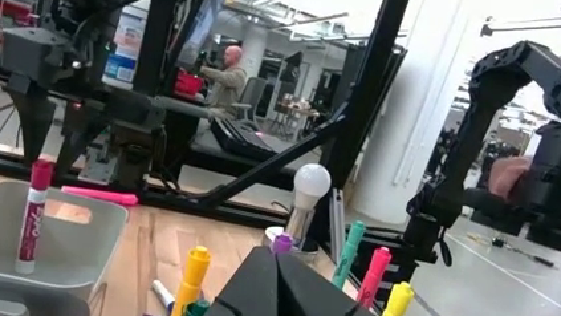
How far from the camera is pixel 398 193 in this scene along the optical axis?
3803 mm

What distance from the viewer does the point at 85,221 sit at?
444 mm

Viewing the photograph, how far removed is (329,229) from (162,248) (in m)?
0.305

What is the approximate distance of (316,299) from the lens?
0.077 metres

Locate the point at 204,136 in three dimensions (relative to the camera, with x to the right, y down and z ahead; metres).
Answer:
(-0.185, -0.052, 1.036)

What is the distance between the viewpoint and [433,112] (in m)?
3.705

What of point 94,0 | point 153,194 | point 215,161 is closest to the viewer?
point 94,0

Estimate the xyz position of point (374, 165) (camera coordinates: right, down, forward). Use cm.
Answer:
(80.4, 7.2, 383.3)

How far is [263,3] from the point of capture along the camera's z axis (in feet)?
13.953

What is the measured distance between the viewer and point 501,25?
13.621 feet

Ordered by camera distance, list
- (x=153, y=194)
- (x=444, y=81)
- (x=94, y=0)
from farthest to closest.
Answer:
(x=444, y=81) → (x=153, y=194) → (x=94, y=0)

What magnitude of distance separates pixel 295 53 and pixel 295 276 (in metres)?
4.314

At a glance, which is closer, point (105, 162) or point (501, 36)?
point (105, 162)

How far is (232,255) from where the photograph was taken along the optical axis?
59.6 centimetres

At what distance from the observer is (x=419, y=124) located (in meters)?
3.704

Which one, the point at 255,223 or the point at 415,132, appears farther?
the point at 415,132

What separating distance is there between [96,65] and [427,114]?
3574 millimetres

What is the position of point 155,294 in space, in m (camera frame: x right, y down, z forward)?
(-0.132, 0.144, 0.434)

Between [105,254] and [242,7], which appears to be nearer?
[105,254]

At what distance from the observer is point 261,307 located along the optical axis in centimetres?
7.2

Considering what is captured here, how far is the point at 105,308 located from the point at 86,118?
19.9cm

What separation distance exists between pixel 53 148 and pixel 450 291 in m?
2.697

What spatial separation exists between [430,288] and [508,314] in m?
0.508
